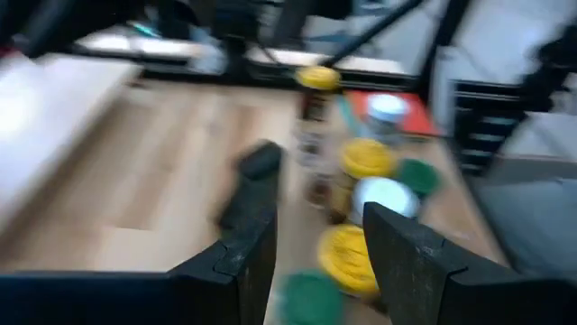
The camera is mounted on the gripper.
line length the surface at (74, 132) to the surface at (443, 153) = 53cm
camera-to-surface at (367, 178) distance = 27cm
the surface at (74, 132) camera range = 37cm
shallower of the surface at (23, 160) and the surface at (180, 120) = the surface at (23, 160)
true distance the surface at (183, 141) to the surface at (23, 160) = 18cm
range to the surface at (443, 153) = 47cm
